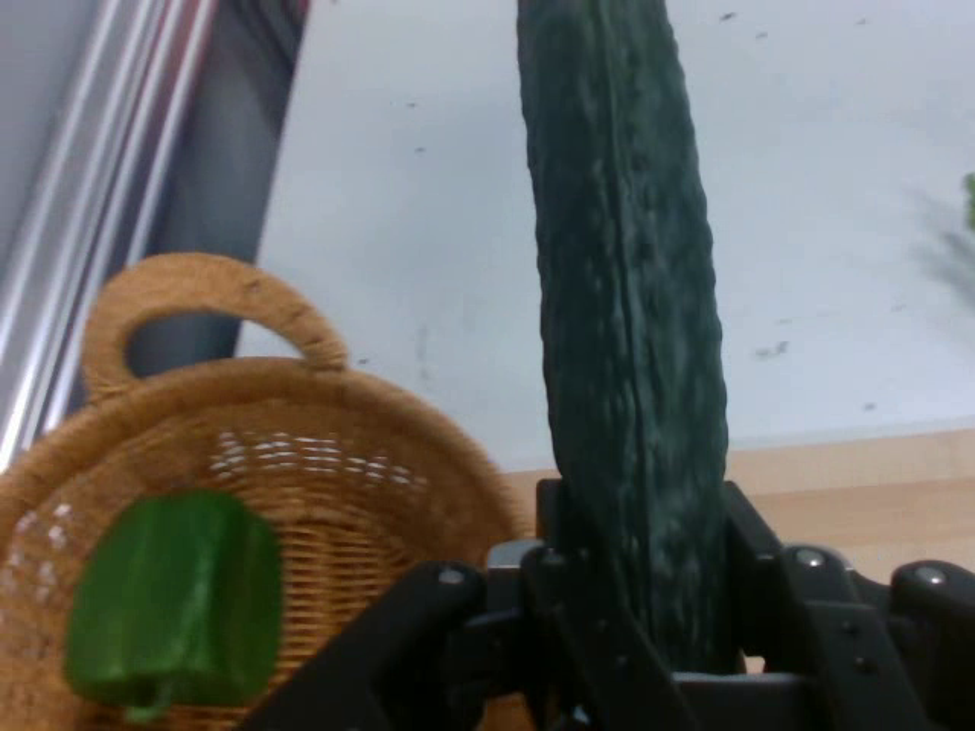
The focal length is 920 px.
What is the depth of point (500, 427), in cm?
42.7
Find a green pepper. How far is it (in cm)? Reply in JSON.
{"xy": [175, 602], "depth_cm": 33.6}
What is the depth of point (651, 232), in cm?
15.2
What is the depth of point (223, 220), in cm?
83.1
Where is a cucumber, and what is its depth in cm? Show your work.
Location: (625, 383)
Edge pixels: (542, 343), (721, 329)
Size in the image = √((721 - 542)² + (343 - 329)²) = 180 px
Real size ≈ 3.1 cm
Distance = focal length · real size / size in the image = 920 · 3.1 / 180 = 15.8 cm
